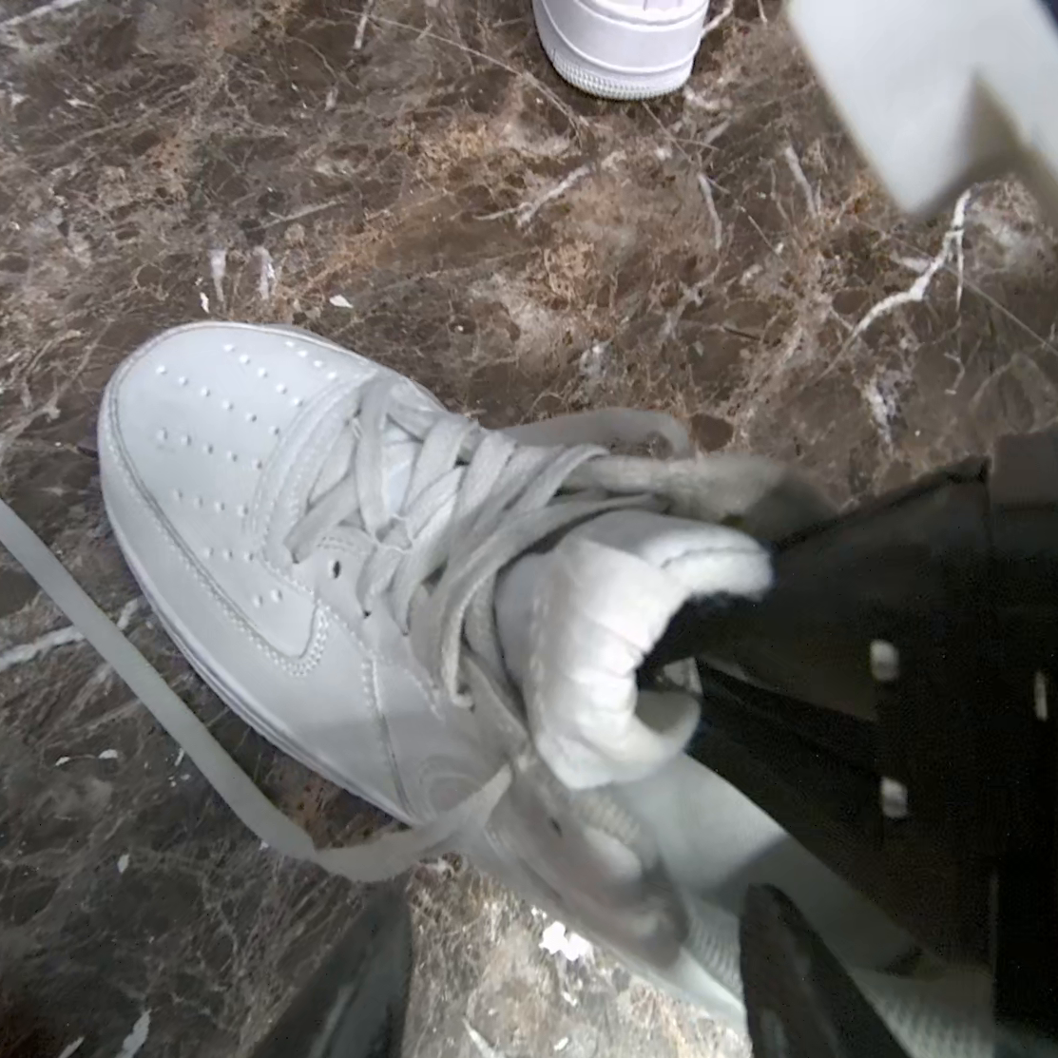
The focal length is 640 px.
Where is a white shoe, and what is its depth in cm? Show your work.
Location: (622, 45)
Opposite edges: (545, 49), (697, 49)
Size in the image = 697 - 545 = 152 px
Actual size ≈ 7.1 cm
Depth = focal length × actual size / size in the image = 640 × 7.1 / 152 = 29.9 cm
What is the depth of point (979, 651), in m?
0.084
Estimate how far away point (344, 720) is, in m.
0.161
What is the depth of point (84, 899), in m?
0.178
